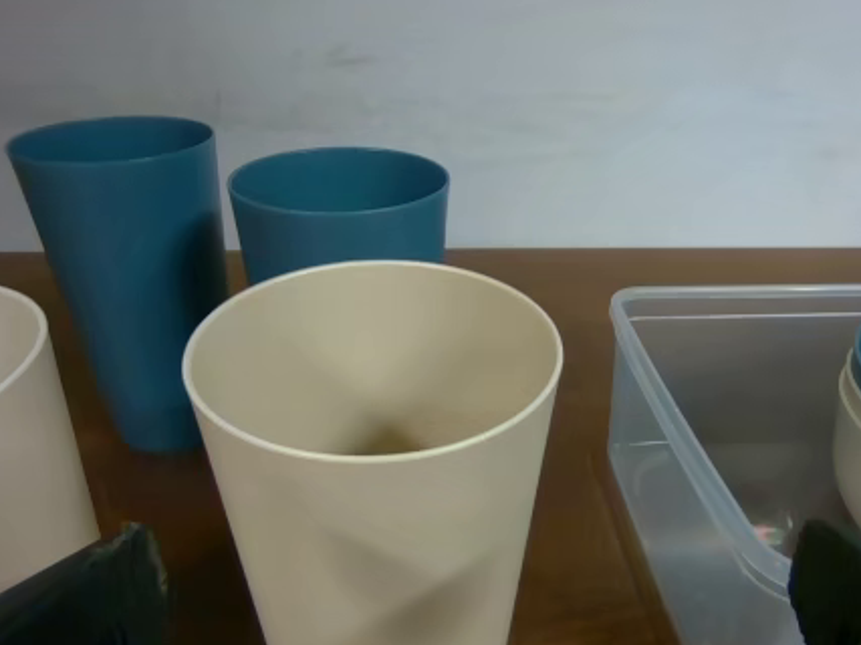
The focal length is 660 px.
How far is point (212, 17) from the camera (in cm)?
52.9
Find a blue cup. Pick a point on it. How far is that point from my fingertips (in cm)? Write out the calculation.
Where the fingertips would meet: pixel (480, 556), depth ≈ 9.5 cm
Blue cup: pixel (117, 180), depth ≈ 28.0 cm
Forward = object depth - fingertip depth = 28.0 - 9.5 = 18.5 cm
Right of the fingertips ≈ -15.8 cm
Down from the fingertips ≈ -9.6 cm
Total distance = √(forward² + right² + down²) = √(18.5² + (-15.8)² + (-9.6)²) = 26.2 cm
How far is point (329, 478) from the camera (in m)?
0.14
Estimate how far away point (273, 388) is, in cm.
19.2
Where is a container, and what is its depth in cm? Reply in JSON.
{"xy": [732, 351], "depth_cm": 35.8}
